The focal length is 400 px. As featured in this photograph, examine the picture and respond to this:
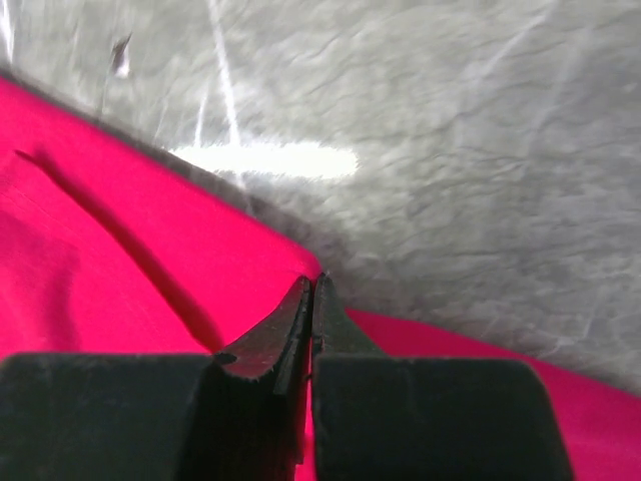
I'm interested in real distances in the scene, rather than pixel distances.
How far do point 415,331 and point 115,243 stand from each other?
130 mm

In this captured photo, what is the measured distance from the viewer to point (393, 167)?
14.9 centimetres

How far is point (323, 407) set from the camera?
1.23 inches

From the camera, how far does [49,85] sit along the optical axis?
173 millimetres

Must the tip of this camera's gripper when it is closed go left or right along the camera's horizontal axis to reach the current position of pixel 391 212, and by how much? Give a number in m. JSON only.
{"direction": "right", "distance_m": 0.030}

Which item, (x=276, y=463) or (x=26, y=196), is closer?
(x=276, y=463)

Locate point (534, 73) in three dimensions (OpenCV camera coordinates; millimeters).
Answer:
(70, -56, 132)

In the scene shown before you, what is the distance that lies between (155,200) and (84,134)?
1.83 inches

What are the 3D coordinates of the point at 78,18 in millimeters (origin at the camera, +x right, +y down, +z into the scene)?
(-105, -92, 163)

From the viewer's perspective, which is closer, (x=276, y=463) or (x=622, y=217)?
(x=276, y=463)

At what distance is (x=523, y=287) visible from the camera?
14.8cm

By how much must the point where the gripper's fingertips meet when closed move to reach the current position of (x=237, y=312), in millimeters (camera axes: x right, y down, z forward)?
(-31, 11, 10)

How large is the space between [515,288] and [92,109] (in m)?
0.191

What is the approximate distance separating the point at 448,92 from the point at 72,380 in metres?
0.140

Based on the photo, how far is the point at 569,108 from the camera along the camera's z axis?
13.2cm

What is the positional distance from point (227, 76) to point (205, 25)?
0.069ft

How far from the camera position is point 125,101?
0.546 ft

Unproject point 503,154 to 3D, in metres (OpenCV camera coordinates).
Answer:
(0.062, -0.030, 0.140)

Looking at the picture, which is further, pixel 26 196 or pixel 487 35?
pixel 26 196

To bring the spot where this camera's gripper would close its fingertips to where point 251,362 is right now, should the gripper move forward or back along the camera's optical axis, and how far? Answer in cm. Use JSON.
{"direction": "back", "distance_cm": 7.7}

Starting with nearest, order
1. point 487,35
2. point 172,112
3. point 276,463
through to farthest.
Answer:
point 276,463, point 487,35, point 172,112

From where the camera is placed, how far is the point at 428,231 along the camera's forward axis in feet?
0.496

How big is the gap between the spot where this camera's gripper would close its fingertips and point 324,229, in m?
0.025

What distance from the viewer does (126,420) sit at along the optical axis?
0.031 meters

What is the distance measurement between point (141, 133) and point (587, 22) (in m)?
0.171

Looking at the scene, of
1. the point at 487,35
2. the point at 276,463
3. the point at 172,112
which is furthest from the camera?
the point at 172,112

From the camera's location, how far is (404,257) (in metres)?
0.155
